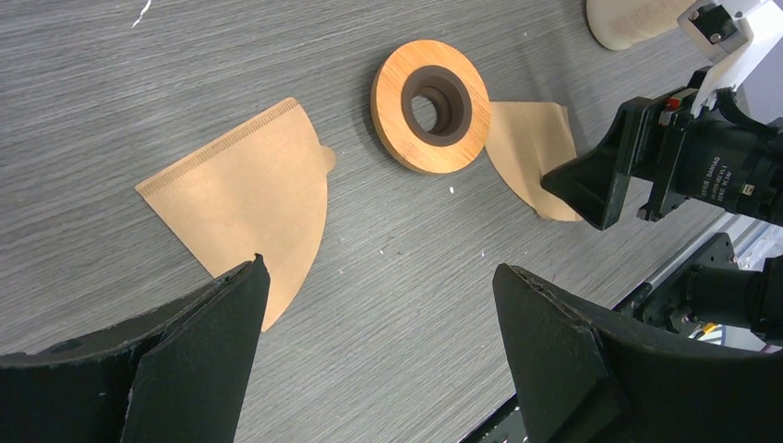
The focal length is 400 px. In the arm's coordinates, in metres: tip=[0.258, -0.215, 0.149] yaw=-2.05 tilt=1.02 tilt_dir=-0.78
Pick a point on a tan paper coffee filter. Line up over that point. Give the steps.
Tan paper coffee filter: pixel (237, 197)
Going straight down, the gripper lands at: (298, 264)
Offset right in the picture: about -0.041 m
Offset up in the picture: about 0.042 m
Picture right, in the arm's axes = (cos(yaw), sin(yaw)) = (cos(-2.05), sin(-2.05)) = (-0.461, -0.887)
Picture up, in the arm's axes = (-sin(yaw), cos(yaw)) = (0.887, -0.461)
Move = offset right * picture right + offset up * picture up = -0.041 * (-0.461, -0.887) + 0.042 * (0.887, -0.461) = (0.056, 0.017) m
New position = tip + move = (0.258, -0.215) + (0.056, 0.017) = (0.314, -0.198) m
Length of the move = sqrt(0.056^2 + 0.017^2) = 0.059 m
Lined up already (within 0.02 m)? 0.059 >= 0.02, so no
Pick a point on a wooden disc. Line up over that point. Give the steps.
Wooden disc: pixel (427, 71)
Going straight down, the gripper lands at: (298, 264)
Offset right in the picture: about 0.086 m
Offset up in the picture: about 0.140 m
Picture right, in the arm's axes = (cos(yaw), sin(yaw)) = (cos(-2.05), sin(-2.05)) = (-0.461, -0.887)
Picture up, in the arm's axes = (-sin(yaw), cos(yaw)) = (0.887, -0.461)
Move = offset right * picture right + offset up * picture up = 0.086 * (-0.461, -0.887) + 0.140 * (0.887, -0.461) = (0.085, -0.141) m
New position = tip + move = (0.258, -0.215) + (0.085, -0.141) = (0.343, -0.356) m
Length of the move = sqrt(0.085^2 + (-0.141)^2) = 0.165 m
Lined up already (within 0.02 m)? 0.165 >= 0.02, so no
